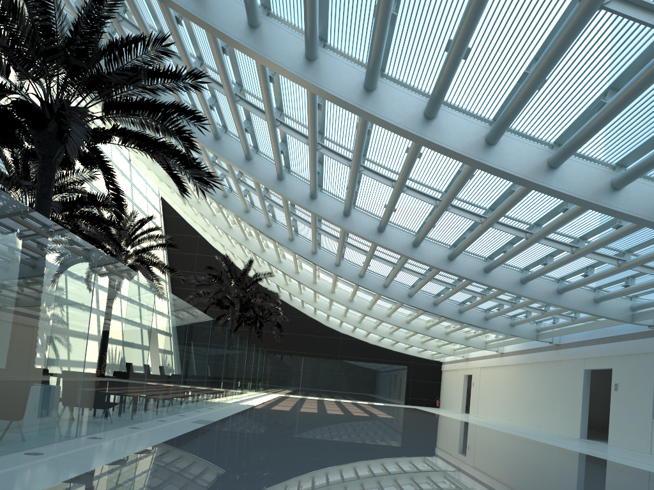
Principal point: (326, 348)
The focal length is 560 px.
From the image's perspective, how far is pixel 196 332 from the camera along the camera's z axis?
14430 mm

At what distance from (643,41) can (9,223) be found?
28301 millimetres

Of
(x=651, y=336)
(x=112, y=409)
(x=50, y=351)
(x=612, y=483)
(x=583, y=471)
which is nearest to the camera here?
(x=50, y=351)

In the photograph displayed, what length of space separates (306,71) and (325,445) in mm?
6060

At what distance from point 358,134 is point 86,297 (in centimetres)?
519

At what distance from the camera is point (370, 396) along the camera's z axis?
37309 mm

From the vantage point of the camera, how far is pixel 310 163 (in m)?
11.8

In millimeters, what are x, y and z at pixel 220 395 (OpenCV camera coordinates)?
(-3634, 1599, 19028)

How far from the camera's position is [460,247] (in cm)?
1290

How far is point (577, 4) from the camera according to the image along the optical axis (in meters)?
5.19

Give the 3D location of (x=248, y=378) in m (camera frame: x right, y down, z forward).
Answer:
(-3.72, 1.43, 26.47)

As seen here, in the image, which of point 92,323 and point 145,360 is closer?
point 92,323

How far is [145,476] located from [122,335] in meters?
4.02

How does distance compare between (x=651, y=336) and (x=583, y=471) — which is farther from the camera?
(x=651, y=336)

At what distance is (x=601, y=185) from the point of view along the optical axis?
26.2 ft

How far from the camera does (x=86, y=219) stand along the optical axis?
1419cm

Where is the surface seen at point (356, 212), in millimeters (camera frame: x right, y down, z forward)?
(751, -3437, 14083)

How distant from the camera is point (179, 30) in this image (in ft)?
32.2

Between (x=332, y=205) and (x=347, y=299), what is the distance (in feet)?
40.1

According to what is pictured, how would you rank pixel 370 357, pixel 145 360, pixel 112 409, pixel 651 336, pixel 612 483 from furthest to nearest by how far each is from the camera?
pixel 370 357 > pixel 651 336 > pixel 145 360 > pixel 112 409 > pixel 612 483

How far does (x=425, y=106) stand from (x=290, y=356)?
98.0 feet

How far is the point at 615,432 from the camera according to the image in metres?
15.9

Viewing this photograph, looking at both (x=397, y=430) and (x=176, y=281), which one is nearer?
(x=397, y=430)
